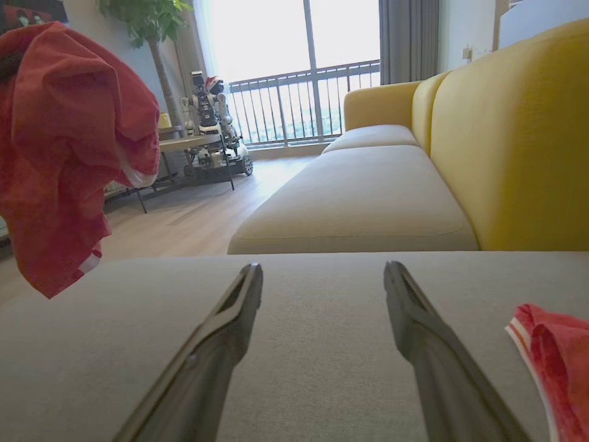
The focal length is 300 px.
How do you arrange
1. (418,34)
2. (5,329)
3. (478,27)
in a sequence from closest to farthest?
(5,329) < (478,27) < (418,34)

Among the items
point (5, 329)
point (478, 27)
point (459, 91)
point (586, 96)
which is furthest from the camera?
point (478, 27)

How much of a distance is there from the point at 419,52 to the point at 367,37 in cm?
59.6

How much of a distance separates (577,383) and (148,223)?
85.91 inches

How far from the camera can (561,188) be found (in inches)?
16.10

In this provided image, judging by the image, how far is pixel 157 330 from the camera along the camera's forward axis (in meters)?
0.355

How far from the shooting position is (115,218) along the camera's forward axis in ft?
7.483

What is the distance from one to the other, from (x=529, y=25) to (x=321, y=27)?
2.745 meters

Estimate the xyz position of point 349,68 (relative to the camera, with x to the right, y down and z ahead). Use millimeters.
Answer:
(610, -1681, 3294)

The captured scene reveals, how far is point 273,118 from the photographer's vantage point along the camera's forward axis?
12.280 feet

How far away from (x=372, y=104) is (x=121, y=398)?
2563mm

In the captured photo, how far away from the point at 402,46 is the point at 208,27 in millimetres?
2194

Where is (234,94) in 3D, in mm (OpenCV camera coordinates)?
(-727, -1552, 3789)

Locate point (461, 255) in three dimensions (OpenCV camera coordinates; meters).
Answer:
(0.220, 0.046, 0.384)

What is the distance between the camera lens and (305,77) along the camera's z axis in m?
3.476

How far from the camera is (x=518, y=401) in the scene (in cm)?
19.7

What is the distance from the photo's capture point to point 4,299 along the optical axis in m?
1.378

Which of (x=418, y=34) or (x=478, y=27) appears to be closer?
(x=478, y=27)

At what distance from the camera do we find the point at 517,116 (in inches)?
16.53

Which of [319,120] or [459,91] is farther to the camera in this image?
[319,120]

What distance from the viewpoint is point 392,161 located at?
1.067 meters

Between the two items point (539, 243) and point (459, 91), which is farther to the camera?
point (459, 91)

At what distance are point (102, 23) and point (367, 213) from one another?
3.179 m
